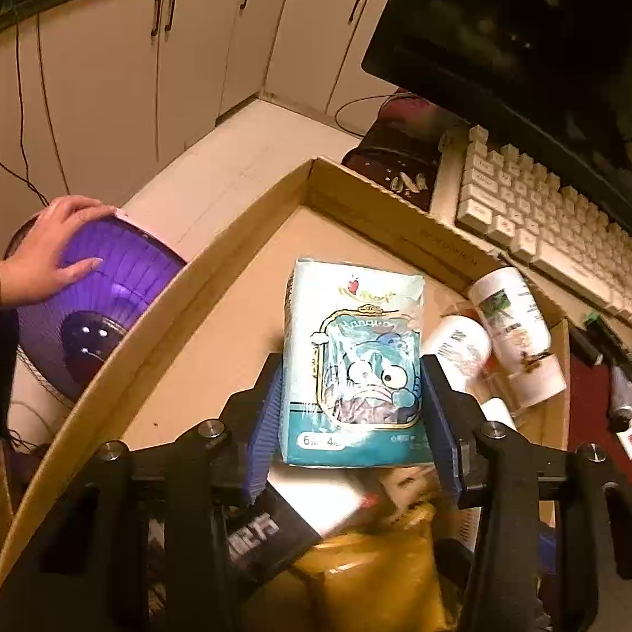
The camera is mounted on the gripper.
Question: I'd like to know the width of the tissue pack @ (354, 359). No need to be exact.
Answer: 5 cm

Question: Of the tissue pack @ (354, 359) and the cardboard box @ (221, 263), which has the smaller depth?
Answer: The tissue pack

